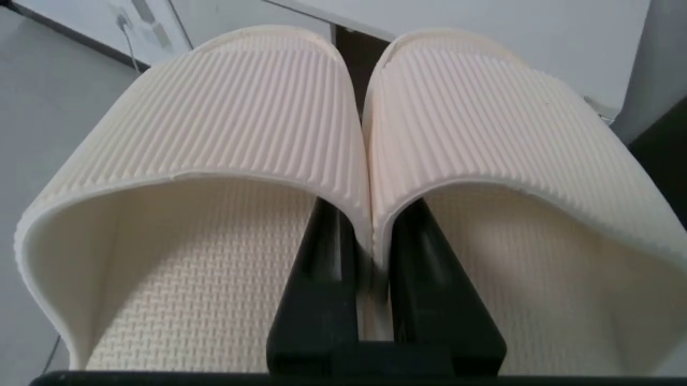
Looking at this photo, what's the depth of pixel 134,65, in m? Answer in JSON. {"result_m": 1.08}
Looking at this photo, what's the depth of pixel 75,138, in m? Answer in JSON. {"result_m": 1.33}
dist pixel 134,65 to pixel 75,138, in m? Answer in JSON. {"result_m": 0.49}
